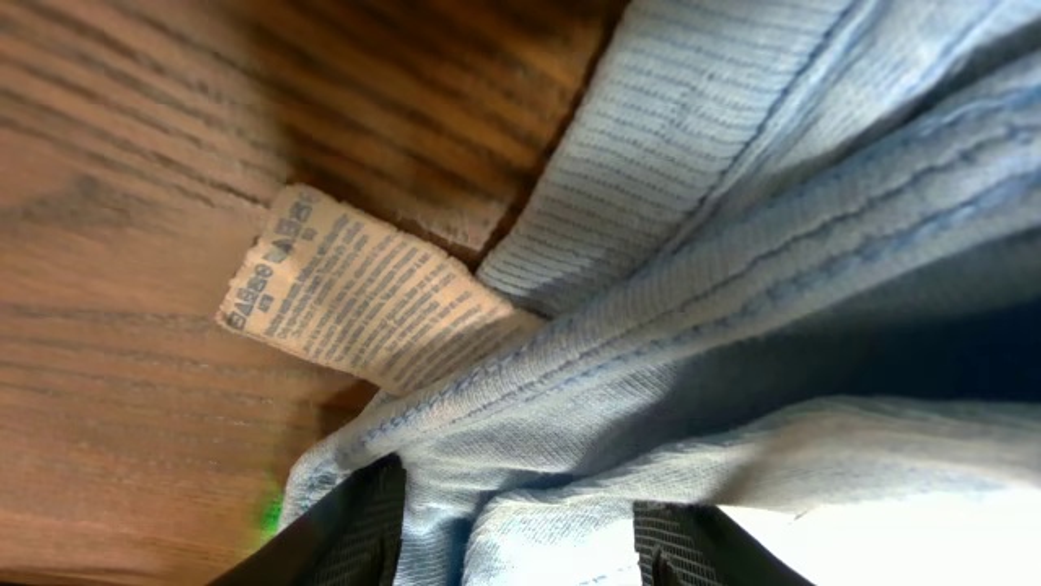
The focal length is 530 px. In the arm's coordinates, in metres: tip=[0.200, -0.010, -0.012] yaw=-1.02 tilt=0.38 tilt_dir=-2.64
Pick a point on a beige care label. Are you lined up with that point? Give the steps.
Beige care label: pixel (352, 293)
Going straight down, the gripper lands at: (516, 481)
Error right in the image ~ -0.019 m
Error up in the image ~ 0.049 m
Image right, in the arm's axes = (cos(yaw), sin(yaw)) = (cos(-1.02), sin(-1.02)) = (0.523, -0.852)
Image up, in the arm's axes = (-sin(yaw), cos(yaw)) = (0.852, 0.523)
Move = error right * image right + error up * image up = -0.019 * (0.523, -0.852) + 0.049 * (0.852, 0.523) = (0.032, 0.042) m
Goal = tip + move = (0.200, -0.010) + (0.032, 0.042) = (0.232, 0.032) m
Distance to move = sqrt(0.032**2 + 0.042**2) = 0.053 m
Lined up (within 0.02 m)? 0.053 >= 0.02, so no
